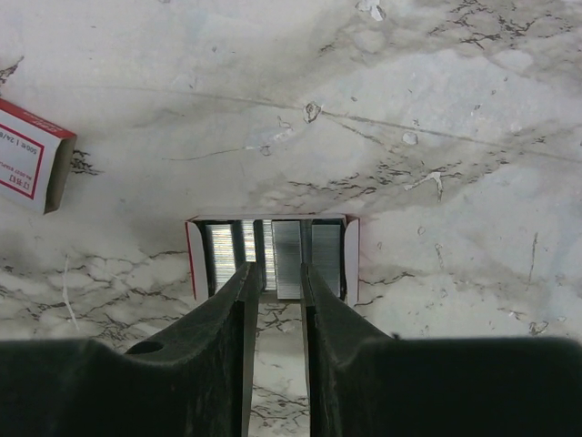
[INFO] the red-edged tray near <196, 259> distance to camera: 18.1 cm
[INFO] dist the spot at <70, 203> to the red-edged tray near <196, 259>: 6.9 cm
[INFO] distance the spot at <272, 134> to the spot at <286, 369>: 11.5 cm
